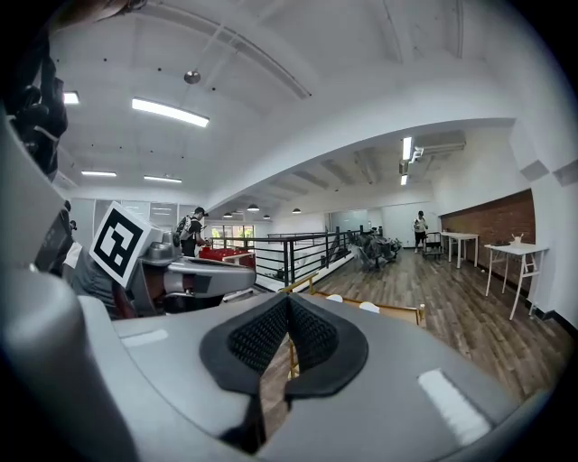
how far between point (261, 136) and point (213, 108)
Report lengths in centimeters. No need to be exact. 124
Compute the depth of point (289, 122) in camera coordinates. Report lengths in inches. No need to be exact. 84
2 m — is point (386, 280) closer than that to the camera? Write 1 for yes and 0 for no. 0
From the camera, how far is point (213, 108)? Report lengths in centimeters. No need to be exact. 213
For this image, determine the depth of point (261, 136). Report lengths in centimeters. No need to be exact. 268
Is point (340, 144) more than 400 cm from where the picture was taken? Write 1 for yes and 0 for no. 0
